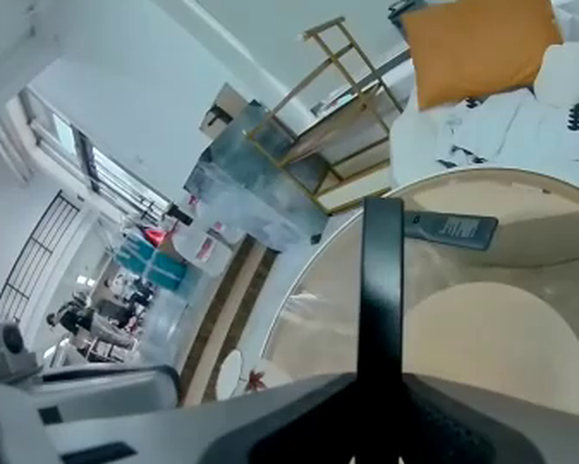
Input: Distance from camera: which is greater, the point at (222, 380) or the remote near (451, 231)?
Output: point at (222, 380)
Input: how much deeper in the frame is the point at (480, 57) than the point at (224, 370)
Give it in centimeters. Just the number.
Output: 24.5
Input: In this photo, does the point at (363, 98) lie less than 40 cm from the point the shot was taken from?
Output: No.
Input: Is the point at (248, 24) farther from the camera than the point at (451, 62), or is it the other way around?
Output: point at (248, 24)
